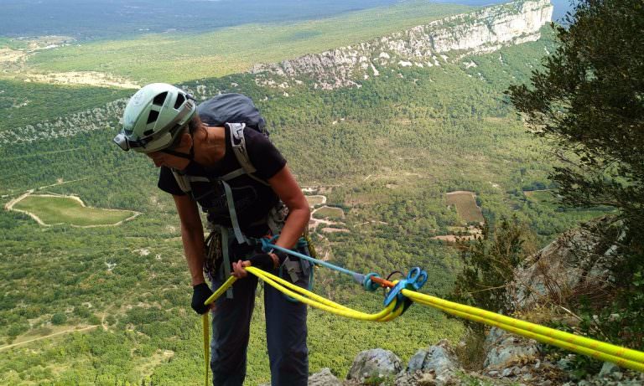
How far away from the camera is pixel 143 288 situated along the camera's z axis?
3484 cm

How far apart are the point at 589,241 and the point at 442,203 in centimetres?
5881

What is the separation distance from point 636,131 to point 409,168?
7296 centimetres

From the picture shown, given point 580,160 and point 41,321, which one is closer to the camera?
point 580,160

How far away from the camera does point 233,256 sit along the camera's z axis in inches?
129

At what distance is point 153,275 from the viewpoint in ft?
122

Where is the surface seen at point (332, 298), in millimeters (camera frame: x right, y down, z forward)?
(824, 8303, 37812)

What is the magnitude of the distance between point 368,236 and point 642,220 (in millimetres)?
50468

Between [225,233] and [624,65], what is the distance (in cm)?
668

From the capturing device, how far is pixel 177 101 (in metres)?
2.79

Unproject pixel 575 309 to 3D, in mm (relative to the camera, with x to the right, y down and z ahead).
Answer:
(2712, 1246, 5145)

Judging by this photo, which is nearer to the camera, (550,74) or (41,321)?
(550,74)

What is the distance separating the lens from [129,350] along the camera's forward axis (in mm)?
27391

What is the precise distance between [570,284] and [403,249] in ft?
152

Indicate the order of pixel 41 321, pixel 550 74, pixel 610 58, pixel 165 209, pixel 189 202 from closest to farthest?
pixel 189 202 → pixel 610 58 → pixel 550 74 → pixel 41 321 → pixel 165 209

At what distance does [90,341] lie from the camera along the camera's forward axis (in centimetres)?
2647

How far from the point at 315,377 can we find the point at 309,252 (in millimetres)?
3365

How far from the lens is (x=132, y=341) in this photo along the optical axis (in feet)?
92.9

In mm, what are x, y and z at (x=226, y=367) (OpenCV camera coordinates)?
(-677, 1240, 3422)

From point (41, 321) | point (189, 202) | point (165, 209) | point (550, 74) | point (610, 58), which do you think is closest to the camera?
point (189, 202)

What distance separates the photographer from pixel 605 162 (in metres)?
7.64

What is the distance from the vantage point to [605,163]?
304 inches

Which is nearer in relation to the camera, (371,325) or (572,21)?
(572,21)
